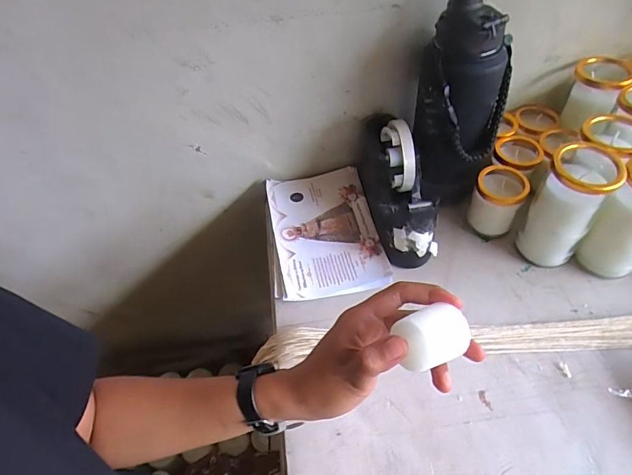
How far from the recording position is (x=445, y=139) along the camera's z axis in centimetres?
50.1

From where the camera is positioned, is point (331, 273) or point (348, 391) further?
point (331, 273)

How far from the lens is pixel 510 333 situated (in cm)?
46.0

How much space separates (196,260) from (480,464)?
0.532 meters

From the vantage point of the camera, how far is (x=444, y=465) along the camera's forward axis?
0.388 metres

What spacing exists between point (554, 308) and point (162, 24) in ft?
1.859

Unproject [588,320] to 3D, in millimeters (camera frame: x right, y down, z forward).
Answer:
(310, 94, 464)

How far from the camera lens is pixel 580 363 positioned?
0.439 m

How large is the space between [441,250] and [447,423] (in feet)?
0.703

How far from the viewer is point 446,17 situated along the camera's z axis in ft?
1.512

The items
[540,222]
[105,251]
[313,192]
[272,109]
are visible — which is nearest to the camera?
[540,222]

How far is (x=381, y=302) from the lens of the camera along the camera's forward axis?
0.996 ft

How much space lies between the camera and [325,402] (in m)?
0.302

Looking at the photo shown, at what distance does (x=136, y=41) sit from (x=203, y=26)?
0.265 feet

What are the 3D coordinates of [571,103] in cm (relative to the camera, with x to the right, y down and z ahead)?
(36.2, -18.9, 57.8)

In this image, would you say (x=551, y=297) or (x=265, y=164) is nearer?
(x=551, y=297)

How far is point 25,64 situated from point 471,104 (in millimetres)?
529

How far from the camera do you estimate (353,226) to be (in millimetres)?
579

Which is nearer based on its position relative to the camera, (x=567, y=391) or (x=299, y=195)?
(x=567, y=391)

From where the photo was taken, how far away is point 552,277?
511mm

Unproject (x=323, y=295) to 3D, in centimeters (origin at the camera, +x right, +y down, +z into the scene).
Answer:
(0.9, 7.2, 51.2)

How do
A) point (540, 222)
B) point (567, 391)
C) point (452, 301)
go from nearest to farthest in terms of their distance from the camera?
point (452, 301), point (567, 391), point (540, 222)

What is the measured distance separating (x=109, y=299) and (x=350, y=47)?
2.002ft
